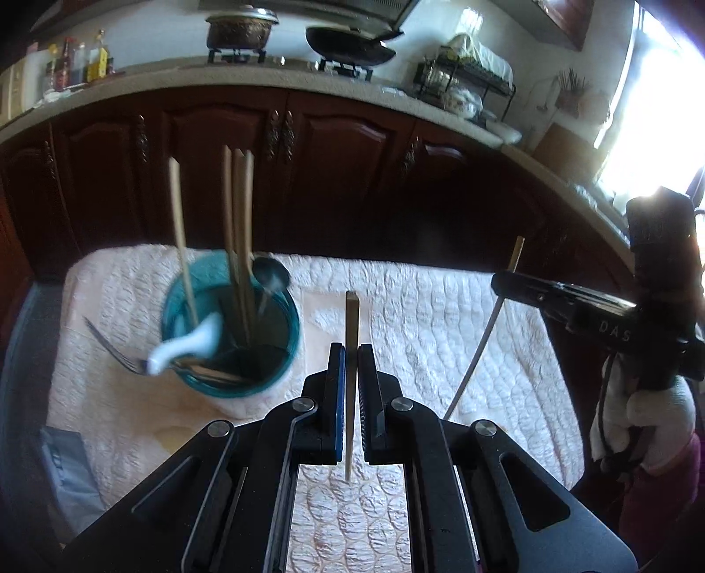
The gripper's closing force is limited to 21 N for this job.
Please report the distance between the lens and the pale wooden chopstick @ (351, 318). No need to be exact.
around 114 mm

Distance from the white quilted cloth @ (441, 318) to the white ceramic spoon @ (185, 348)? No need to be exact.
around 369 mm

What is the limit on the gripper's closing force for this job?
The closing force is limited to 21 N.

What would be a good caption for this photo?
A black gripper holds a wooden stick over a quilted table cover in a kitchen.

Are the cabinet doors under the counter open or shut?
The cabinet doors that can be seen are shut.

Need depth of the white quilted cloth @ (441, 318) from the camera. No need to be exact.
around 423 mm

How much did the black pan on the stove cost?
Can't tell from the photo.

How far into the scene is the point @ (270, 272), counting from the camera? No need to be exact.
around 215 mm

